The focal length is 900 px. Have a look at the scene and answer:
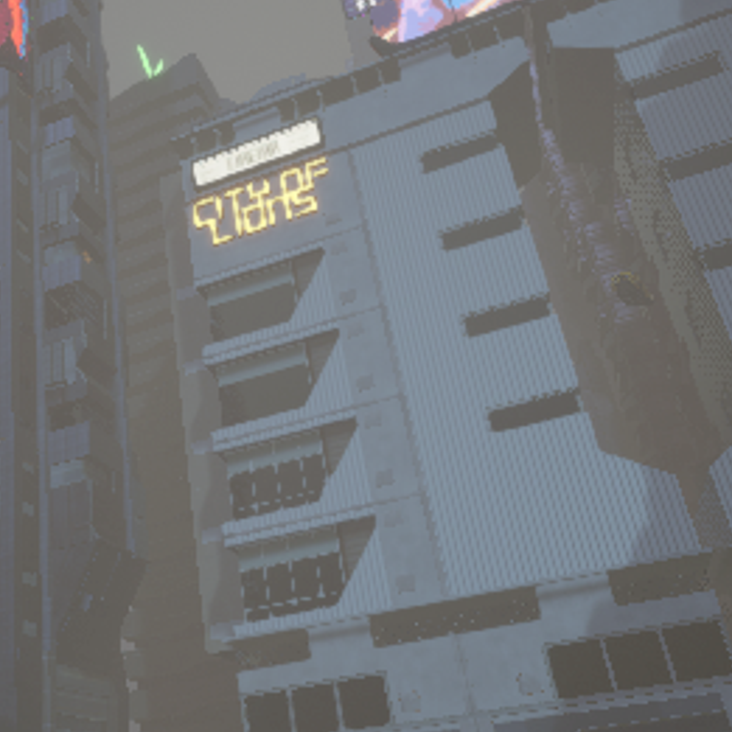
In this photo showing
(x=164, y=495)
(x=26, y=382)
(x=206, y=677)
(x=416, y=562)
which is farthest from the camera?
(x=164, y=495)

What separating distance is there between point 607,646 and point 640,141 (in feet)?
98.9

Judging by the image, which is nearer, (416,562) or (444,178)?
(416,562)

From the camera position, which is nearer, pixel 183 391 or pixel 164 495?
pixel 183 391

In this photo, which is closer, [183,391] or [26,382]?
[26,382]

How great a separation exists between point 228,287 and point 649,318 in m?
35.6

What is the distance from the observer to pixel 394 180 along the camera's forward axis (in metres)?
58.9

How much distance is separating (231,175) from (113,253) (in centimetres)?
982

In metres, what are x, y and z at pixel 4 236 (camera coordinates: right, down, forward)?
(-23.41, -8.32, 54.85)

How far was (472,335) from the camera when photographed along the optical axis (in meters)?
53.6

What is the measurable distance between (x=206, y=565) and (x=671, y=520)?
85.5ft

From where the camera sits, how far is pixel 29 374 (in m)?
52.3

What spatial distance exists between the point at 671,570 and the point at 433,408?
47.4ft

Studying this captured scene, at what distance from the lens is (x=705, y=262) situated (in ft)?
171

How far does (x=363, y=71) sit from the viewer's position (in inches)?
2478

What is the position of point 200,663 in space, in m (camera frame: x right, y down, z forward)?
(-12.60, 22.18, 64.78)

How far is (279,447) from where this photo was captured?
2118 inches

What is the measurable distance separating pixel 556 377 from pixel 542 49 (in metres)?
26.1

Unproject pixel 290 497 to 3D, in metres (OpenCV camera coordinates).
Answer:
(-4.78, 7.76, 52.33)

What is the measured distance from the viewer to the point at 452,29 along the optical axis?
204ft

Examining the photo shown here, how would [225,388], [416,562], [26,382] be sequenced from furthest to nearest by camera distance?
[225,388]
[26,382]
[416,562]

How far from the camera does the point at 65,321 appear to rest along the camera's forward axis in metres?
54.8

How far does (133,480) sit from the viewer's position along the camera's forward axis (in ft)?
177
